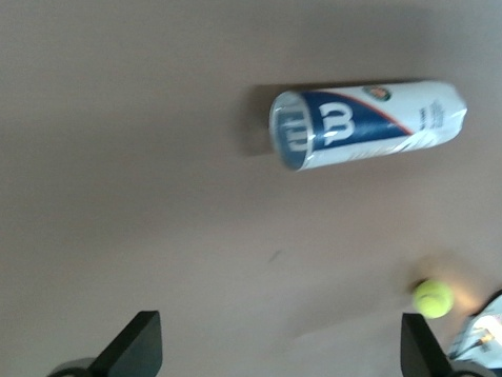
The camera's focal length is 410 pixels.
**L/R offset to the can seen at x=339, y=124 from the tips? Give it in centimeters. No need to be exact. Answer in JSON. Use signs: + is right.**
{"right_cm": 4}

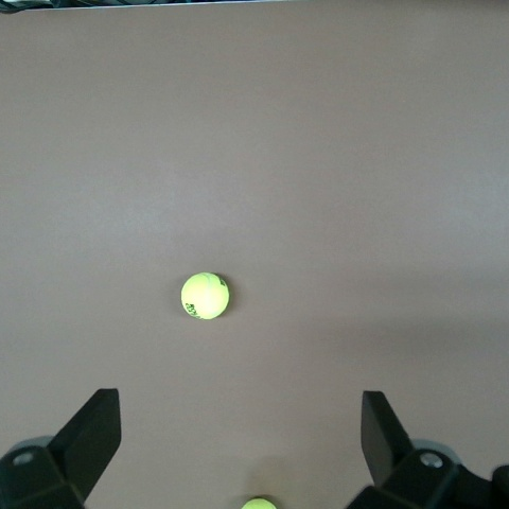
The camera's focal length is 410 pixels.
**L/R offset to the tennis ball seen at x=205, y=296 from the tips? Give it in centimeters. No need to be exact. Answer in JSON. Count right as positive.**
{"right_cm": -8}

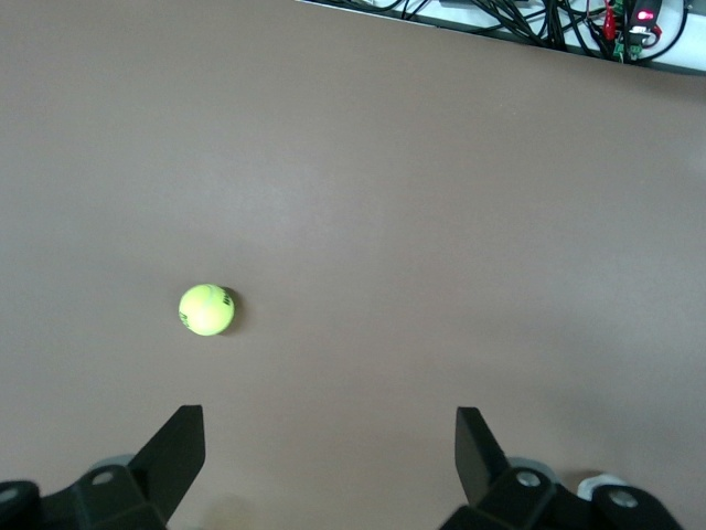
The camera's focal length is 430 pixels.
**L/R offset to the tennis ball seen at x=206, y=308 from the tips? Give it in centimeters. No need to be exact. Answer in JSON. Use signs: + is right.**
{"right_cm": -18}

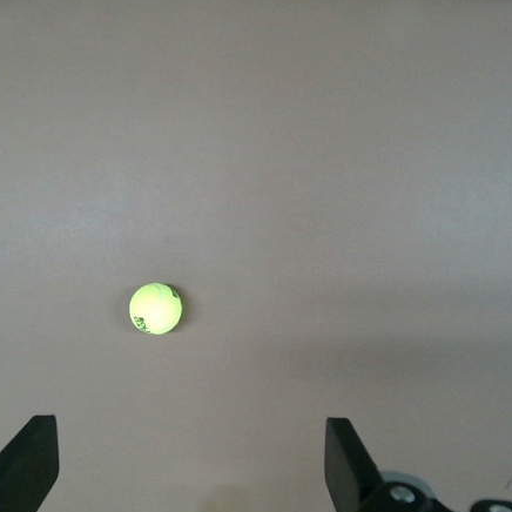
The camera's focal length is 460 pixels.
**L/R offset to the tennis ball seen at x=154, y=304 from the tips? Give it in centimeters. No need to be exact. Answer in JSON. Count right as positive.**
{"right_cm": -7}

